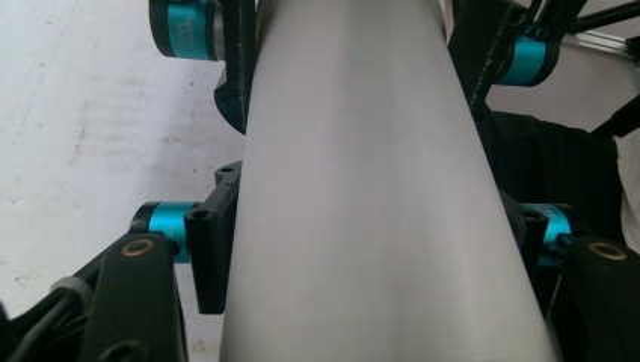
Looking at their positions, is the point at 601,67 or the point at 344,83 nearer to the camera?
the point at 344,83

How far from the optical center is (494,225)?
60mm

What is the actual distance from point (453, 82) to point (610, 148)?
42.4 cm

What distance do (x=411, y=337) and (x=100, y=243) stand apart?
0.694 feet

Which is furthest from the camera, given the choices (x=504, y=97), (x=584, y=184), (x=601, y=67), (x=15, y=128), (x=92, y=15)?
(x=601, y=67)

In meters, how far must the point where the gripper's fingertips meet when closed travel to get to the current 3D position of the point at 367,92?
0.054

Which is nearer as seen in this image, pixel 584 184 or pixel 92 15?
pixel 92 15

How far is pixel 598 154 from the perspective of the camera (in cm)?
36.5

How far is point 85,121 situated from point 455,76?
0.243 m

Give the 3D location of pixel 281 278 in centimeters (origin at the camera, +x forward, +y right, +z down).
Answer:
(5.4, -0.6, 1.6)

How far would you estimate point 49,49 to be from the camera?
237mm

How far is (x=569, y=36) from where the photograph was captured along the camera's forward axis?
1.118m

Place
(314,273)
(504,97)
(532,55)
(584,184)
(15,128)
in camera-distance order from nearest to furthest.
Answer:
(314,273)
(532,55)
(15,128)
(584,184)
(504,97)

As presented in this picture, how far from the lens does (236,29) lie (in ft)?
0.235

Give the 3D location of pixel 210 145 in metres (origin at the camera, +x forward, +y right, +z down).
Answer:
(0.228, -0.076, -0.025)

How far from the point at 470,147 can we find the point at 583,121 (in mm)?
1280

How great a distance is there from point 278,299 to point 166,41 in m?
0.071

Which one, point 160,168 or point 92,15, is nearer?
point 160,168

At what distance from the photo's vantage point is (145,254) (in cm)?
6.5

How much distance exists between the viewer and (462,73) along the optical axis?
81mm

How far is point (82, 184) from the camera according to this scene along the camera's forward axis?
0.209 metres

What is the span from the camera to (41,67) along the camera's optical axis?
0.232 m

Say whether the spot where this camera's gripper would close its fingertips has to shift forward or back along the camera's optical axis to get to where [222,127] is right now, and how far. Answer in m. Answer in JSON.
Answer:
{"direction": "forward", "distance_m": 0.119}

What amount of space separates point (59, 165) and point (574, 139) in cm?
49.4

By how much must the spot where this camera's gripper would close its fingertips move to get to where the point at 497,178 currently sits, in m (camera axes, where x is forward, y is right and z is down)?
(0.244, 0.185, -0.010)

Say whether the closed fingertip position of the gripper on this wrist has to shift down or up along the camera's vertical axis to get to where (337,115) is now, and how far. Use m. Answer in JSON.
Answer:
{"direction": "up", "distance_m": 0.020}

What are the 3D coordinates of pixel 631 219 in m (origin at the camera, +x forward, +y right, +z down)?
(0.328, 0.314, 0.039)
